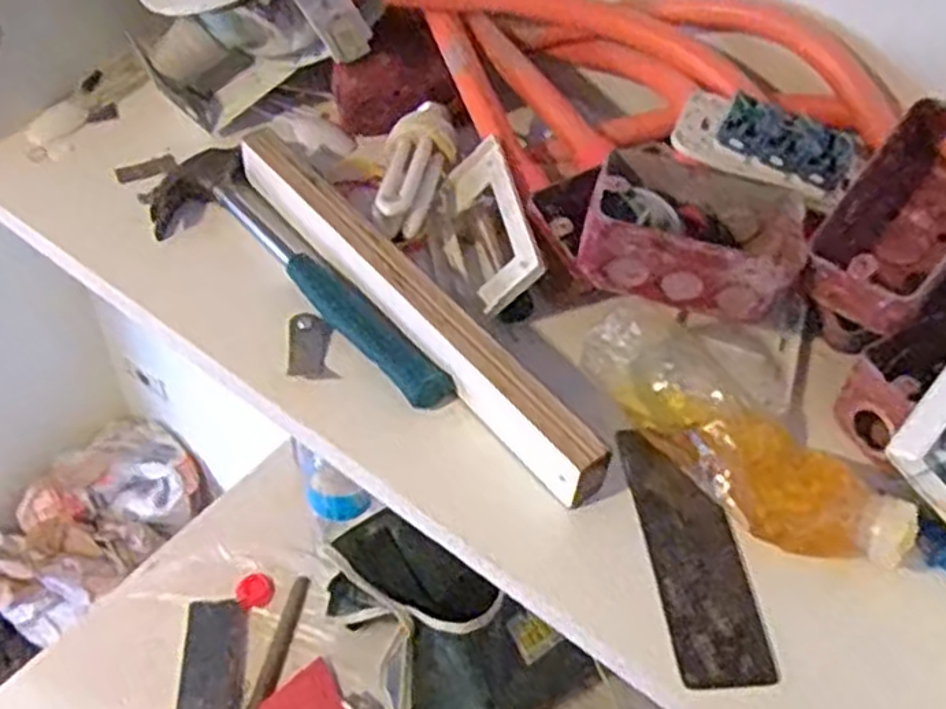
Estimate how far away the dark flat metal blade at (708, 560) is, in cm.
41.9
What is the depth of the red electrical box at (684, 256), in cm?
46.5
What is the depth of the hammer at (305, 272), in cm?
52.1
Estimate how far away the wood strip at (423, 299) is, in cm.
49.6
